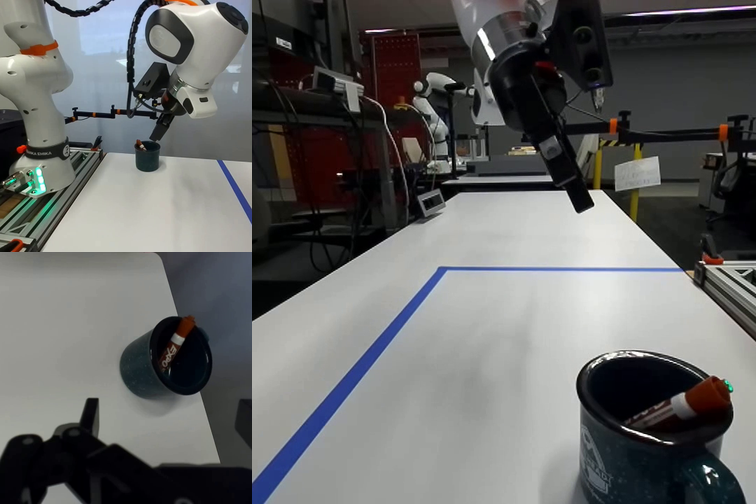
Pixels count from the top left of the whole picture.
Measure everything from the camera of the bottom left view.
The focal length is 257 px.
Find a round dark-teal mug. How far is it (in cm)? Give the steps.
Position in the image: (140, 369)
Endpoints: (120, 361), (210, 352)
Apparent size = √((210 - 120)² + (361 - 352)²) = 90 px
Actual size ≈ 12.8 cm
Depth = focal length × actual size / apparent size = 257 × 12.8 / 90 = 36.6 cm
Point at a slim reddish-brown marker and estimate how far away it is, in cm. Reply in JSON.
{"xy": [175, 344], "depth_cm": 33.9}
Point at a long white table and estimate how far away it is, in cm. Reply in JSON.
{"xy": [32, 340], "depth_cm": 33.9}
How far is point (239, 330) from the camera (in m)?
1.049
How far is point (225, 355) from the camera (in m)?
1.139
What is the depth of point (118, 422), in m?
0.376
